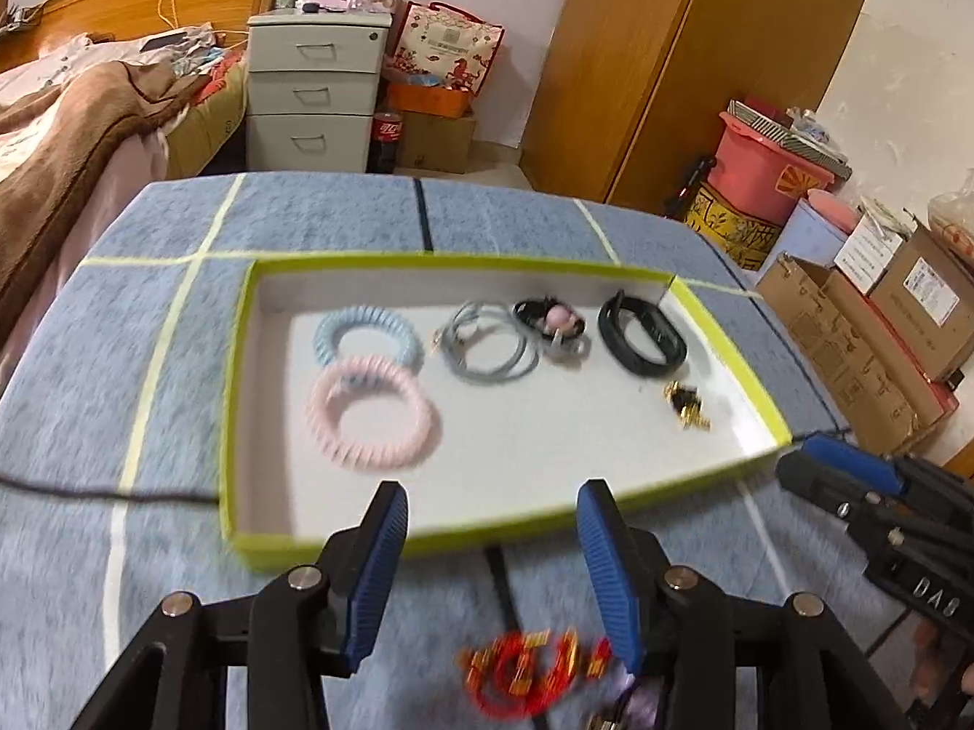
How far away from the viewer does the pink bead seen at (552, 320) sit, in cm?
Estimated at 25.7 cm.
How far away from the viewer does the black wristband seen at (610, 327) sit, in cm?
Estimated at 26.3 cm.
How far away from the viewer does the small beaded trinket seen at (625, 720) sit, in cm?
Estimated at 12.6 cm.
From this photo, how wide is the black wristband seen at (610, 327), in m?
Something like 0.061 m.
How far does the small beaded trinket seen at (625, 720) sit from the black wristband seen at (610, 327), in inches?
The distance is about 8.3 in.
